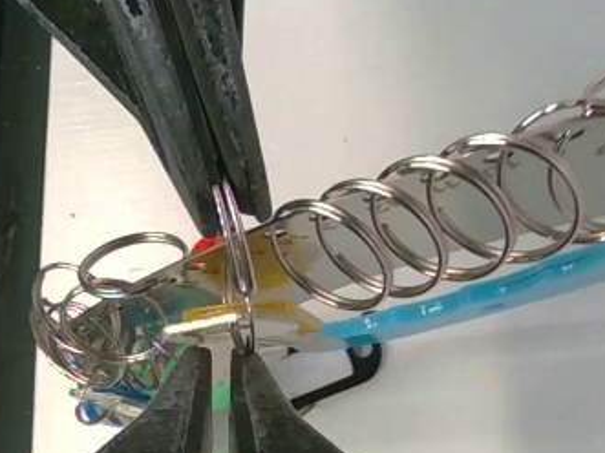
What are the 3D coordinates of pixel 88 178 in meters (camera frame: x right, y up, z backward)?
(-0.086, 0.019, -0.309)

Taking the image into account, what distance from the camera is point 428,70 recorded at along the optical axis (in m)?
0.302

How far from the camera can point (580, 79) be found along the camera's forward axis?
0.960 feet

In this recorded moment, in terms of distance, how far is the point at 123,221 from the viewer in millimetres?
301

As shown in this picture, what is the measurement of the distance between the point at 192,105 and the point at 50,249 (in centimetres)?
20.0

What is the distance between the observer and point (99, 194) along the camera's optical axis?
1.004 feet

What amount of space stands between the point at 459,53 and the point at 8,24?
205mm

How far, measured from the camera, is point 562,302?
0.873 feet

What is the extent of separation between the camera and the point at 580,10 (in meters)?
0.302

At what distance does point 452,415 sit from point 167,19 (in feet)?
0.597

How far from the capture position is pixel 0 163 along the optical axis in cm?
33.8

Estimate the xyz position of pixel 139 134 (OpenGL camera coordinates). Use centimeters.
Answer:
(-6.6, 3.7, -31.2)

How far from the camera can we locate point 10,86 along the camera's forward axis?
0.347m

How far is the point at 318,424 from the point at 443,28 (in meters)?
0.155

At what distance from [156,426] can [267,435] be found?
15 millimetres

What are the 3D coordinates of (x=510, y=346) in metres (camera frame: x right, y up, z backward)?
(0.068, -0.040, -0.264)

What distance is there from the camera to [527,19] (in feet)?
0.996
